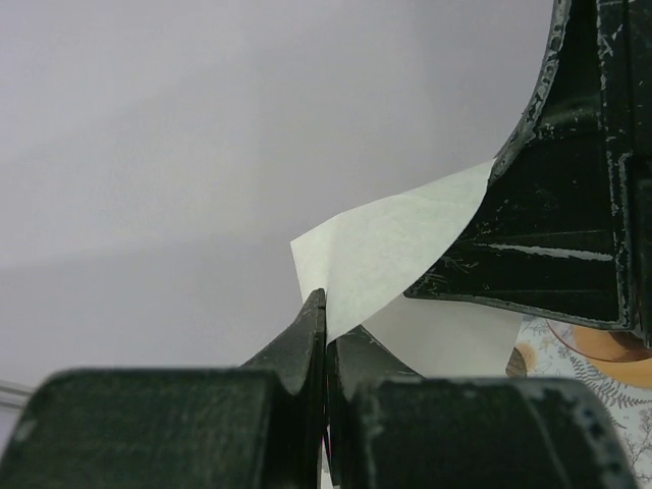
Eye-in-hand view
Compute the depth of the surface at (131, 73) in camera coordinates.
Its depth is about 504 mm.
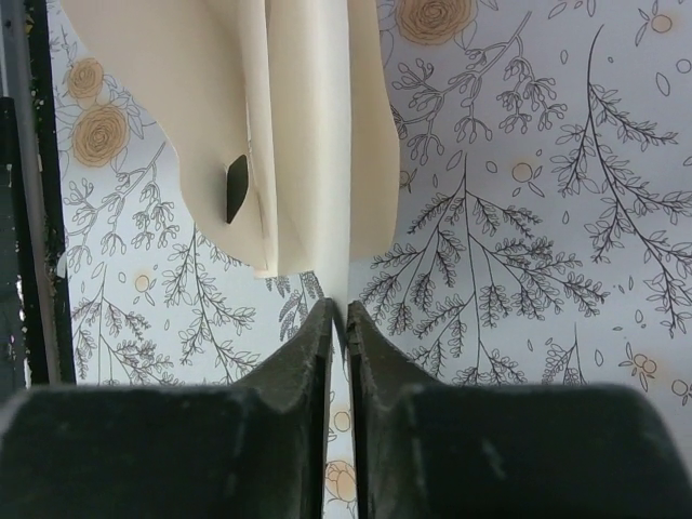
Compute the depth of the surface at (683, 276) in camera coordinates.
Its depth is about 173 mm.
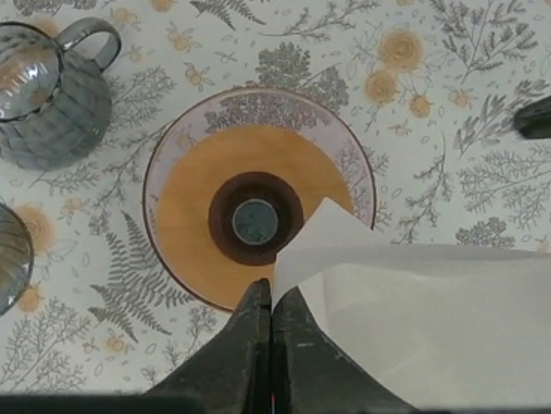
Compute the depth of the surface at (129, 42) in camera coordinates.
Its depth is about 527 mm.
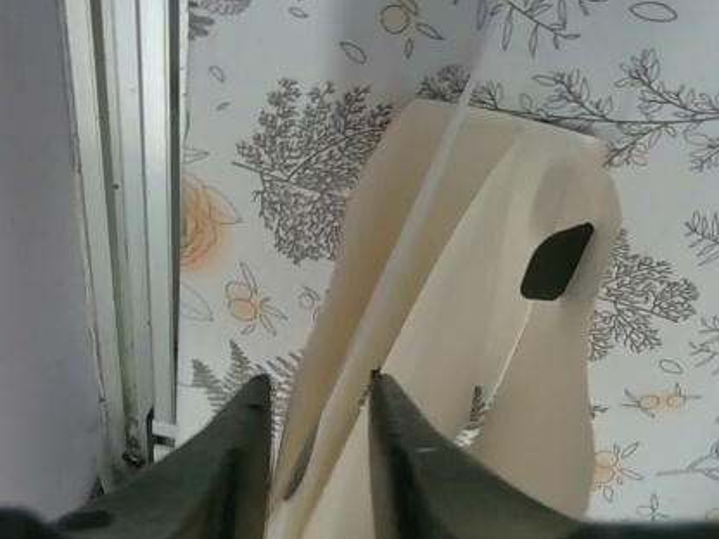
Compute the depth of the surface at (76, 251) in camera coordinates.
Its depth is about 273 mm.
